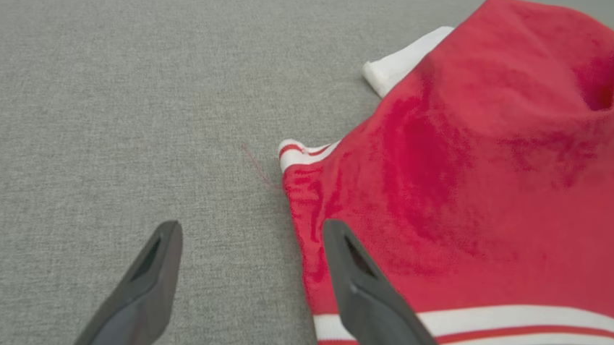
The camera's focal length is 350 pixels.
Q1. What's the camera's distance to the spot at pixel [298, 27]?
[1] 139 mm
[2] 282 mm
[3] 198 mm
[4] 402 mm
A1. [2] 282 mm

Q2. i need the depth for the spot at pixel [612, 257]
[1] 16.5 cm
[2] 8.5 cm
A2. [1] 16.5 cm

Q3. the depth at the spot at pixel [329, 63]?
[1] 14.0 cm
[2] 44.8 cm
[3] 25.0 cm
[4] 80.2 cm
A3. [3] 25.0 cm

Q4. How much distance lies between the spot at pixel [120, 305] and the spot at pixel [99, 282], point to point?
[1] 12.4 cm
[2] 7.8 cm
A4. [2] 7.8 cm

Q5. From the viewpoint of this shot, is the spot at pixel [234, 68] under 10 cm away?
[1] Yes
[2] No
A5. [2] No

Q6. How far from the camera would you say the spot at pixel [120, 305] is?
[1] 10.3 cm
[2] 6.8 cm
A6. [2] 6.8 cm

